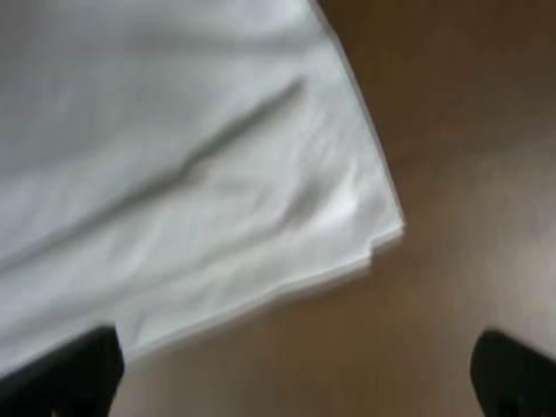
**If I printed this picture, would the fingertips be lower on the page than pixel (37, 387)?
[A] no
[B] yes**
[A] no

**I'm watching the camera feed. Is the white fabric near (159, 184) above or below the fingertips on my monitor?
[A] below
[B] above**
[B] above

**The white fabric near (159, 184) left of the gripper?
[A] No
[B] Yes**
[B] Yes

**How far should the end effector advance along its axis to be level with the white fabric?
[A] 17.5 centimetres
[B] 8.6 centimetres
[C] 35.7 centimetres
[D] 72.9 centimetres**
[A] 17.5 centimetres

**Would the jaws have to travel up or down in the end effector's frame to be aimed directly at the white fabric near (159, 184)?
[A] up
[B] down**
[B] down

